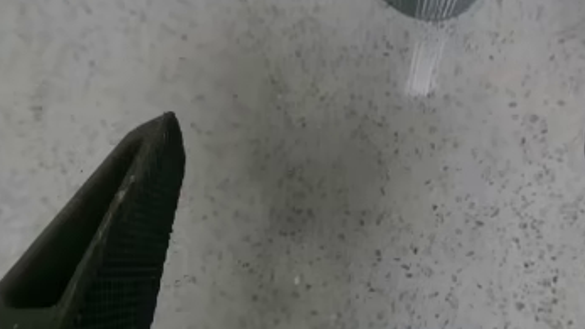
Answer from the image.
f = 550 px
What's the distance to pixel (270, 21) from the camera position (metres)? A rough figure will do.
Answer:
0.34 m
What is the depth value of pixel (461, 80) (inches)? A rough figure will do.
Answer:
12 in
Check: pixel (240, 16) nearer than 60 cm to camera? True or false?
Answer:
True
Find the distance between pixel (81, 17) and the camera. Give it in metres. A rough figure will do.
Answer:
0.36 m
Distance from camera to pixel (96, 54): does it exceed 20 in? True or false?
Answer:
False
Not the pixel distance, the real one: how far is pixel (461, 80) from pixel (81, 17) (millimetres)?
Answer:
242 mm
